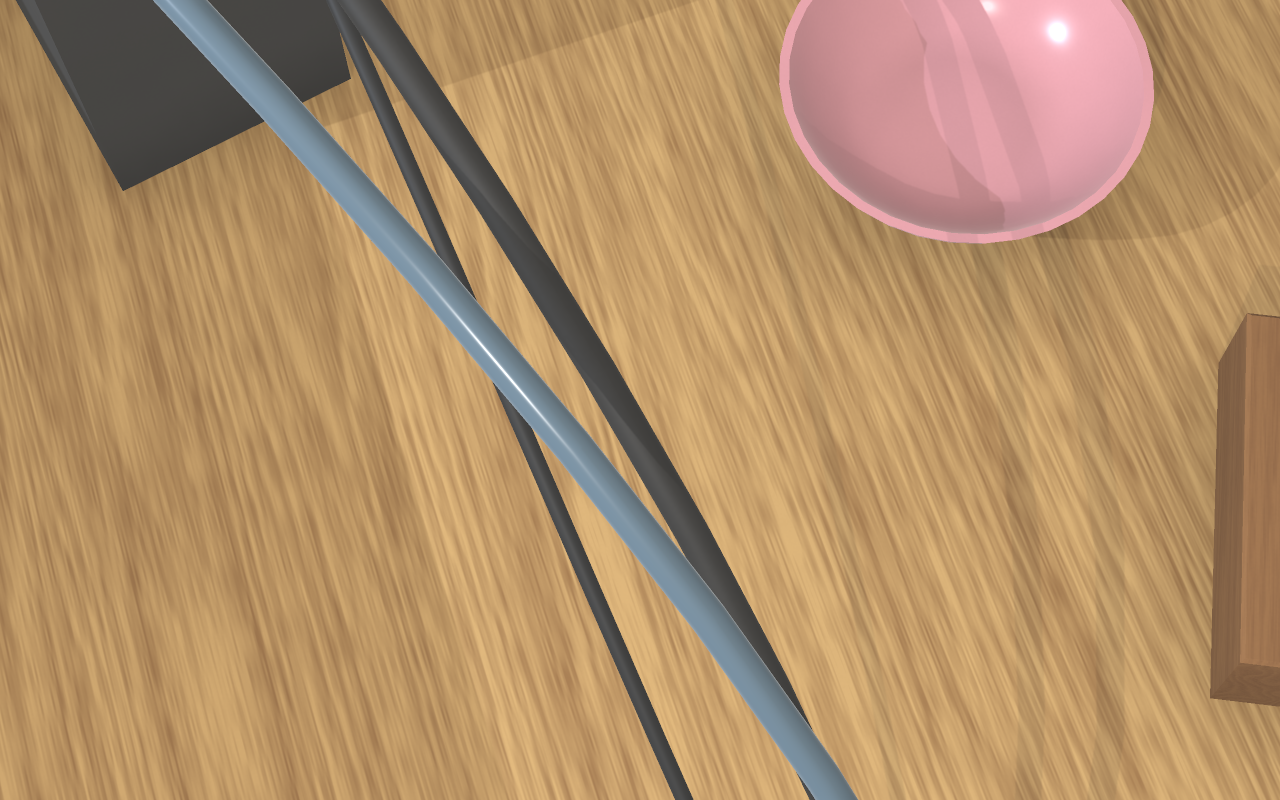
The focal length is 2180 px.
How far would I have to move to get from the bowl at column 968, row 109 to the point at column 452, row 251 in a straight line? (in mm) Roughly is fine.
Around 314 mm, point to point.
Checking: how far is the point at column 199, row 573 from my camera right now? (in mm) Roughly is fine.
628 mm or so.
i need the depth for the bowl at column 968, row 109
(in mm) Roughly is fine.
Its depth is about 683 mm.
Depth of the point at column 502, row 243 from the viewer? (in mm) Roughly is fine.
Approximately 344 mm.
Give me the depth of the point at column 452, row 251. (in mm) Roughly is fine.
Estimated at 407 mm.
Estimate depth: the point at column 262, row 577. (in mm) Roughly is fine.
It's 627 mm away.
